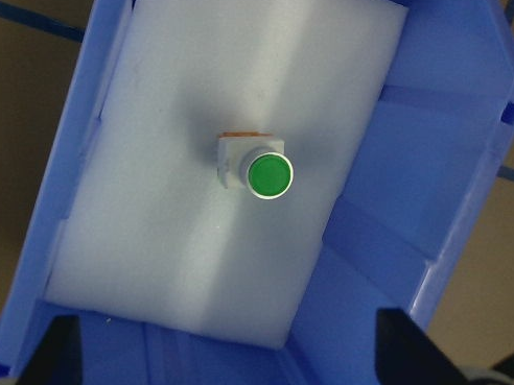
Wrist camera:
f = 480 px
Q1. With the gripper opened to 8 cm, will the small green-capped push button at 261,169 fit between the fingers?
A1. yep

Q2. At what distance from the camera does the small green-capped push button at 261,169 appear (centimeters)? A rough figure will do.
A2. 33 cm

